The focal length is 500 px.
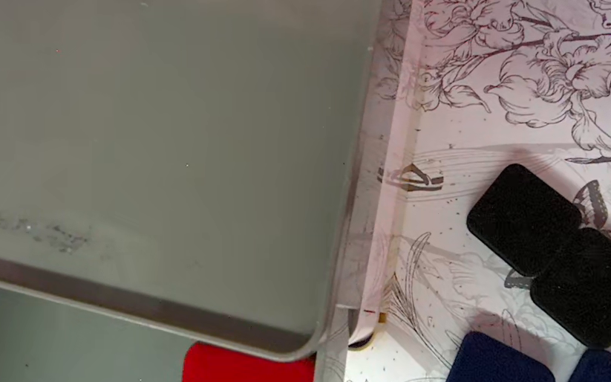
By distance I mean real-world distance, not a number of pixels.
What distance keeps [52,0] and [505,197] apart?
280 millimetres

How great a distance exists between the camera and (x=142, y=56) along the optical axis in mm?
201

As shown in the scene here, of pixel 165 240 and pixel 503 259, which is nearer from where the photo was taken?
pixel 165 240

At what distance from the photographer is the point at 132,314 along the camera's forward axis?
0.171 meters

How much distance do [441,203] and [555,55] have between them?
0.133 m

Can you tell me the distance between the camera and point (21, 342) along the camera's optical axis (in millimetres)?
256

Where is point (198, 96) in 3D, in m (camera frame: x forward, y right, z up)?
(0.191, -0.040, 0.033)

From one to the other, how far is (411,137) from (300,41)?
21.3cm

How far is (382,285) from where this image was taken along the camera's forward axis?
1.186 feet

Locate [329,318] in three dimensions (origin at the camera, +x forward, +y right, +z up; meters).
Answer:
(0.163, 0.008, -0.039)

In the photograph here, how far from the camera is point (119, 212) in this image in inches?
7.45

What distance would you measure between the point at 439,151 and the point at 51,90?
263 millimetres

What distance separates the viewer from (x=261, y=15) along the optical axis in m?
0.191

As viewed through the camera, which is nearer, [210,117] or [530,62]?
[210,117]

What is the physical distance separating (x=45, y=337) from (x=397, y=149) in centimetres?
25.6

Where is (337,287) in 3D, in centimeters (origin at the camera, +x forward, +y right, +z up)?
(16.6, 1.1, -3.0)

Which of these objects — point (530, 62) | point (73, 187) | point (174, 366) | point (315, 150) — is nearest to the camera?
point (315, 150)

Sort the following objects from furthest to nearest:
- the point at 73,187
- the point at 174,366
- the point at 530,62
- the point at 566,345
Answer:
the point at 530,62, the point at 566,345, the point at 174,366, the point at 73,187

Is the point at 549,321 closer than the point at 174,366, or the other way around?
the point at 174,366

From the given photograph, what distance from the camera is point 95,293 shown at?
0.596 feet

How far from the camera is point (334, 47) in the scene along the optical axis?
18.1cm

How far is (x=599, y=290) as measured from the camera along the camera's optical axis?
306 millimetres

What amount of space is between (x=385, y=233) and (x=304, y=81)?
8.15 inches
